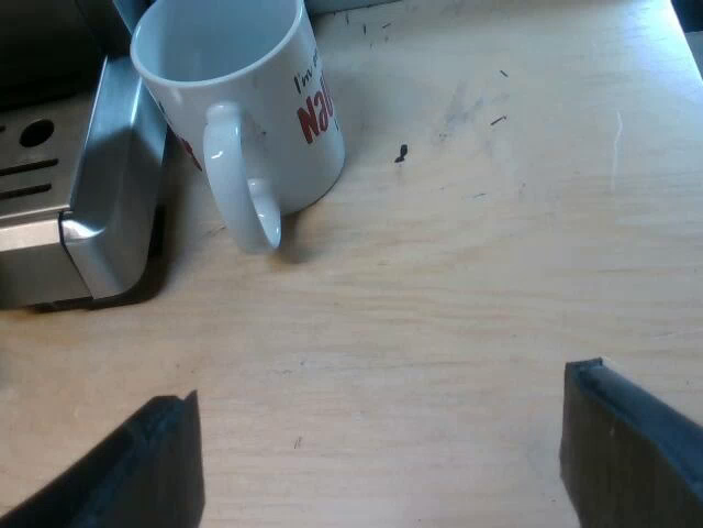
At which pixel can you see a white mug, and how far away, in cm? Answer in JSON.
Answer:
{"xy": [246, 106], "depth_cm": 29.2}

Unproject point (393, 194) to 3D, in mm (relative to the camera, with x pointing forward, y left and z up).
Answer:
(355, -17, 44)

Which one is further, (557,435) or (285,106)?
(285,106)

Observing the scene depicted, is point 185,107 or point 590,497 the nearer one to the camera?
point 590,497

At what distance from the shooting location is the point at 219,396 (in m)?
0.310

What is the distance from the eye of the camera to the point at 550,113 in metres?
0.364

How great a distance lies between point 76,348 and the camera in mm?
339

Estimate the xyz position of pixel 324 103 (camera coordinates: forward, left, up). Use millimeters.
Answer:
(333, 18, 85)

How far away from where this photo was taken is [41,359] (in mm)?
339

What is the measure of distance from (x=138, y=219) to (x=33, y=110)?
86 millimetres

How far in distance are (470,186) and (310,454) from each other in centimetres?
15.8

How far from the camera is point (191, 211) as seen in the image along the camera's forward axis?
375 mm

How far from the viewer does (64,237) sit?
30.7 centimetres

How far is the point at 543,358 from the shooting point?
0.290 metres

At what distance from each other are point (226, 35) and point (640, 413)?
0.310m

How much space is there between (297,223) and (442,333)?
0.103 meters

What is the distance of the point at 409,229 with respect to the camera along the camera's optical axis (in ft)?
1.118

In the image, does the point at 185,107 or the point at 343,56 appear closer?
the point at 185,107
